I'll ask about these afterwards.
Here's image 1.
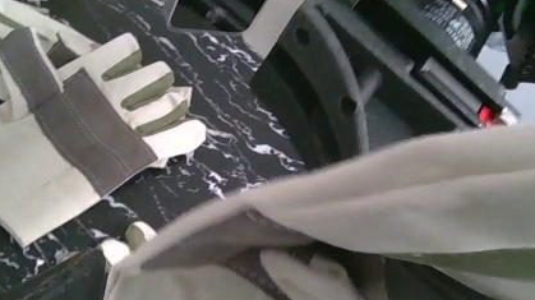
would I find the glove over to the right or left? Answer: left
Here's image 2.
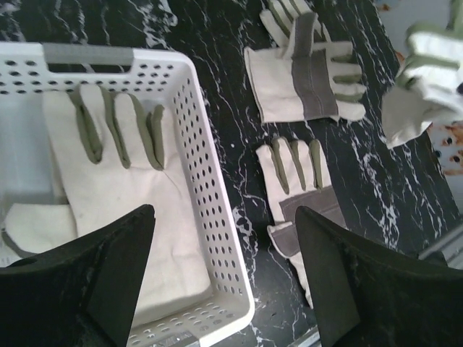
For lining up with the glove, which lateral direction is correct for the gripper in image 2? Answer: left
